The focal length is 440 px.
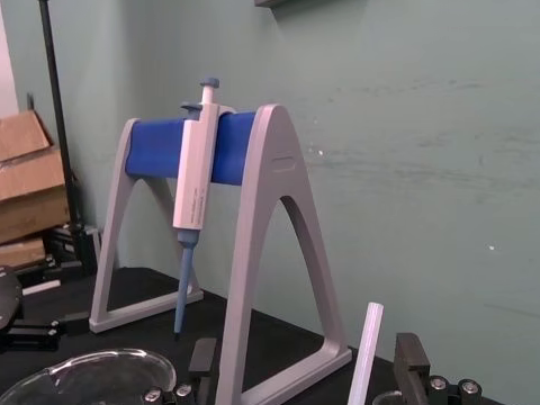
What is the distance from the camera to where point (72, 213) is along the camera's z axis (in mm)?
1137

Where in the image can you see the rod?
(359,372)

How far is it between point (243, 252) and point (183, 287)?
86 mm

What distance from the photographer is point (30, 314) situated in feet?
2.171

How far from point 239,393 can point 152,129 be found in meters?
0.319

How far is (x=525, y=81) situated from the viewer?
557mm

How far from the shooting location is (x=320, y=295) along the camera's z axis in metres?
0.456

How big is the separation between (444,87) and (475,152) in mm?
105

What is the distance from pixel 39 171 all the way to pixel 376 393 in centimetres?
159.3

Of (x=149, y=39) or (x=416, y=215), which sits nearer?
(x=416, y=215)

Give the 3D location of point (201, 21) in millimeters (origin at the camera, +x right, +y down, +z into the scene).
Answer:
(-159, -423, 1030)

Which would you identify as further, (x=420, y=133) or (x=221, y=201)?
(x=221, y=201)

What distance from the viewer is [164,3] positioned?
44.58 inches

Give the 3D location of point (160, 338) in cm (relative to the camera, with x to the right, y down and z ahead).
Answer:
(-13.7, 17.0, 56.0)

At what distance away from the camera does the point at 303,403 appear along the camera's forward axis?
41.3 cm

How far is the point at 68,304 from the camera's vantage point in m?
0.689

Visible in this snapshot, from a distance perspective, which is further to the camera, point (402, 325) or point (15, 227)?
point (15, 227)

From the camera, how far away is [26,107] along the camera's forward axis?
2.227 m
